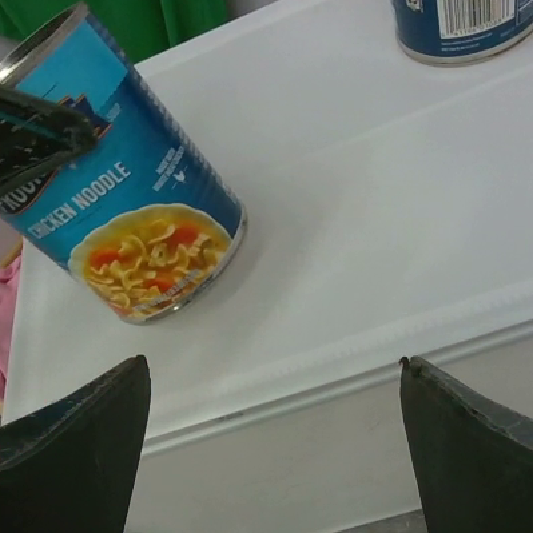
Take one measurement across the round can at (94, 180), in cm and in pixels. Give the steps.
Physical span ≈ 7.5 cm
Edge pixels: (24, 235), (173, 119)
Apparent span = √((173 - 24)² + (235 - 119)²) = 189 px
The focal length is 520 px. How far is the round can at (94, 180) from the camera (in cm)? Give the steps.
Depth = focal length · physical span / apparent span = 520 · 7.5 / 189 = 20.6 cm
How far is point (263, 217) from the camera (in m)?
0.279
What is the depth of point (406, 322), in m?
0.219
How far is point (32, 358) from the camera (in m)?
0.278
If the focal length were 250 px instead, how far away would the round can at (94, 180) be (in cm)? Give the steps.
Depth = focal length · physical span / apparent span = 250 · 7.5 / 189 = 9.9 cm
